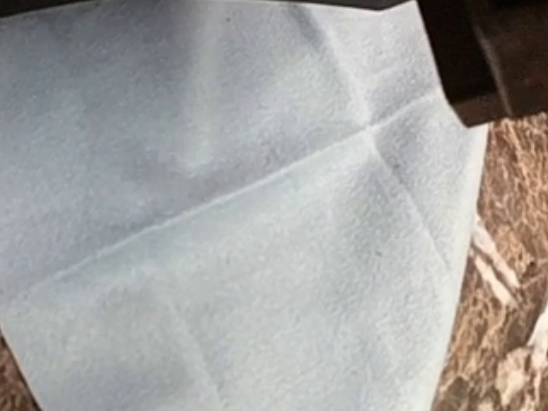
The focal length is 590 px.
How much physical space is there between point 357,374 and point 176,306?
0.131 feet

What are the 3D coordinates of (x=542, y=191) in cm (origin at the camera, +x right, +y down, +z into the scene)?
(7.3, -0.4, 14.8)

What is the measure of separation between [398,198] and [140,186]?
0.055 m

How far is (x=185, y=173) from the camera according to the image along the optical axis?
105mm

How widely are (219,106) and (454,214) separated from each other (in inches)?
2.36

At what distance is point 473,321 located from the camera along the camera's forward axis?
13.0 centimetres

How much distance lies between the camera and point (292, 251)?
0.367 feet

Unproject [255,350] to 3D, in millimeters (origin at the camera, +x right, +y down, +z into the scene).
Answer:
(-3, 26, 105)

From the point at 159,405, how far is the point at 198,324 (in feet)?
0.052

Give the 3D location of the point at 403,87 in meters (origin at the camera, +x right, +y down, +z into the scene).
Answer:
(0.030, -0.027, 0.131)

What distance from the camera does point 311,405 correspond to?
0.108 meters

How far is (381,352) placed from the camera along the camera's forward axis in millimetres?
117

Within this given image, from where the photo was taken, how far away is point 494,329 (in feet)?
0.433

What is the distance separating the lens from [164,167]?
0.104 m

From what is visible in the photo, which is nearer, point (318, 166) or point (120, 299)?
point (120, 299)

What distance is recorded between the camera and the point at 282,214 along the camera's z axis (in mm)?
112

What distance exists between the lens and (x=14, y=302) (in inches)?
3.52

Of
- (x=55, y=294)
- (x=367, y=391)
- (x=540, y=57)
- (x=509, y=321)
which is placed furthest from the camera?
(x=509, y=321)

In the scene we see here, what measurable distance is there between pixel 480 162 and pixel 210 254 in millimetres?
73

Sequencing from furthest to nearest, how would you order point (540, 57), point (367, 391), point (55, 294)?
point (367, 391) → point (55, 294) → point (540, 57)

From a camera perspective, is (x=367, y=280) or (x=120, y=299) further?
(x=367, y=280)

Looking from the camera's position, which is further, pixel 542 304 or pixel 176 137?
pixel 542 304

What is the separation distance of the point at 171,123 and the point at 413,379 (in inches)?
2.85
